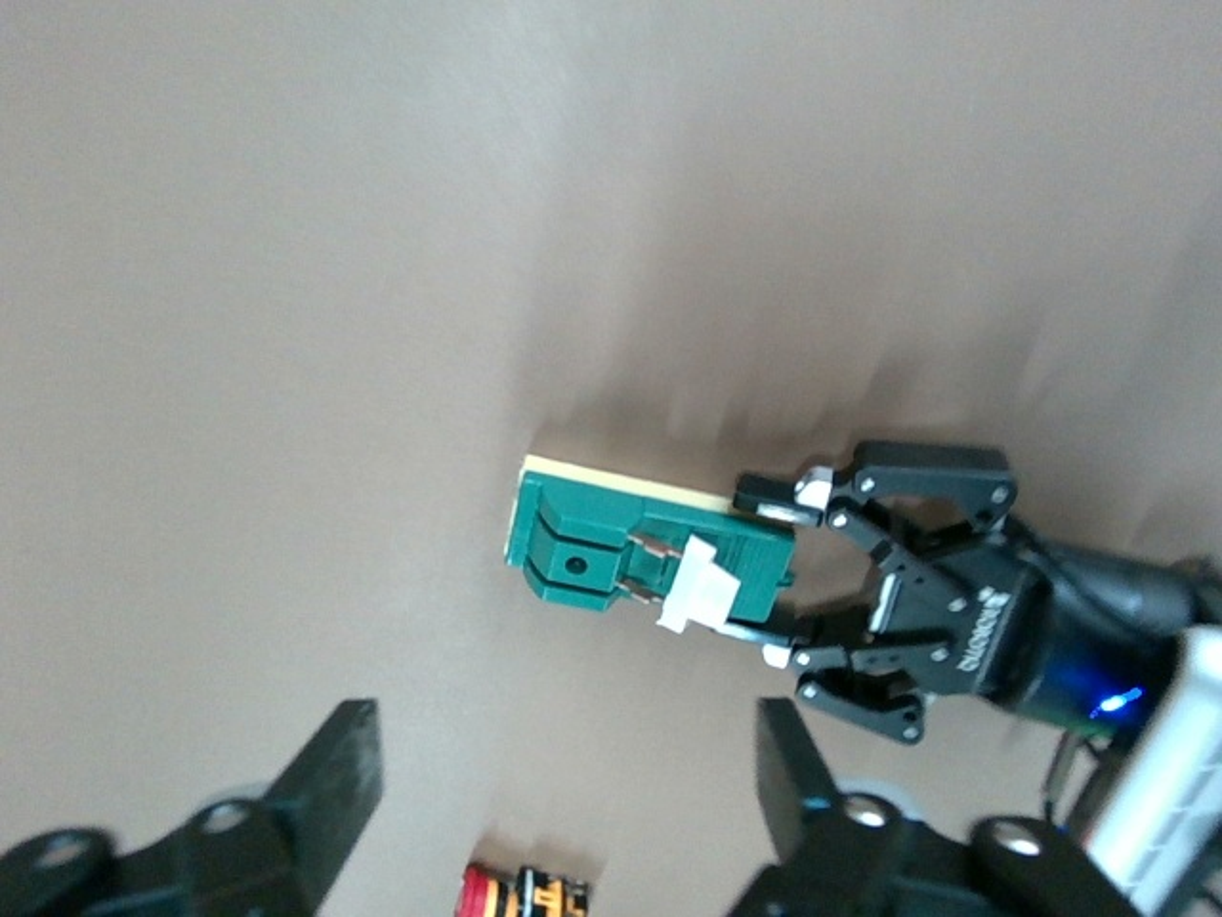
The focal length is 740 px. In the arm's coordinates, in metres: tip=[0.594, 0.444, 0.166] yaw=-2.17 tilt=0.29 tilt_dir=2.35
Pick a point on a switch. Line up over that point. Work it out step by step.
Switch: pixel (631, 556)
Where the gripper would land: (608, 442)
Gap right in the picture ≈ 0.010 m
Gap up in the picture ≈ -0.038 m
Picture right, in the arm's axes = (cos(yaw), sin(yaw)) = (cos(-2.17), sin(-2.17)) = (-0.564, -0.826)
Picture up, in the arm's axes = (-sin(yaw), cos(yaw)) = (0.826, -0.564)
Move = gap right × picture right + gap up × picture up = 0.010 × (-0.564, -0.826) + (-0.038) × (0.826, -0.564) = (-0.037, 0.013) m
Target = tip + move = (0.594, 0.444) + (-0.037, 0.013) = (0.557, 0.457) m
Distance to move = √((-0.037)² + 0.013²) = 0.039 m
Already lined up (within 0.02 m)? 0.039 ≥ 0.02, so no
